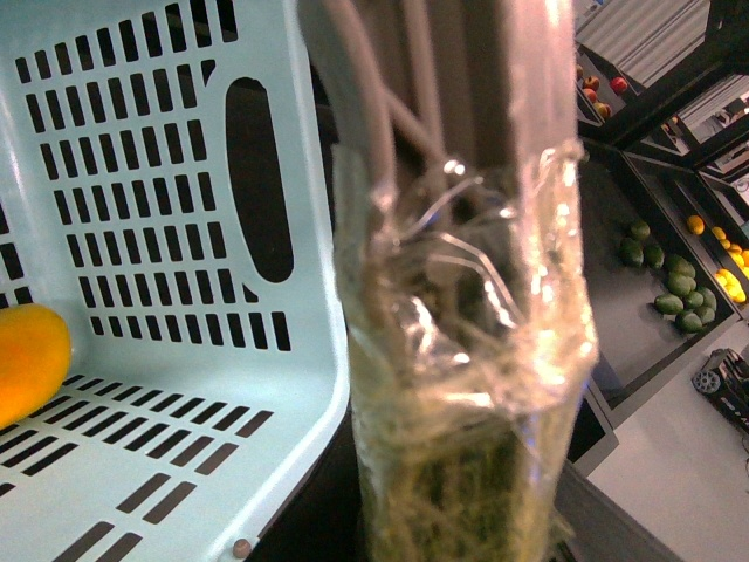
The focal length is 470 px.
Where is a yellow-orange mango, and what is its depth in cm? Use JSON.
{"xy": [29, 357], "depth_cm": 25.9}
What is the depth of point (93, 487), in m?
0.213
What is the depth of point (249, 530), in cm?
18.7
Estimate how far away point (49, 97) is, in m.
0.270
